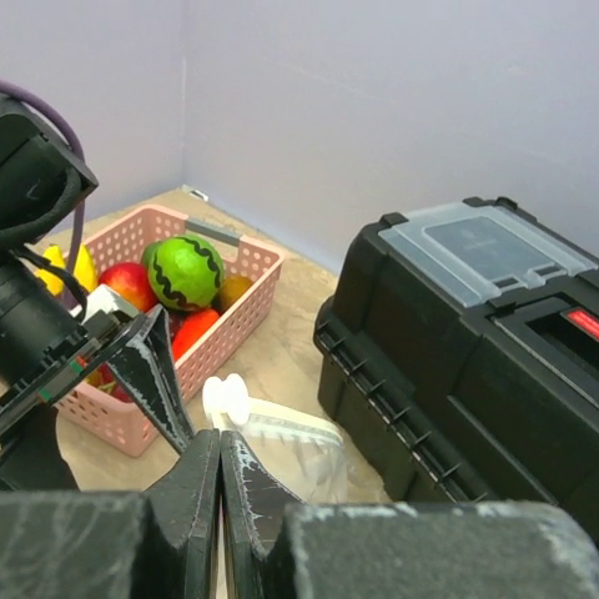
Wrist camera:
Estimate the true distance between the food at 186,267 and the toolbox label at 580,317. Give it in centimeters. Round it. 35 cm
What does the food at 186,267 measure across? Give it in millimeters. 81 mm
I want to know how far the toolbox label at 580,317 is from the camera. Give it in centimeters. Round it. 37 cm
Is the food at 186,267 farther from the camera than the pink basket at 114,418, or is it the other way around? the food
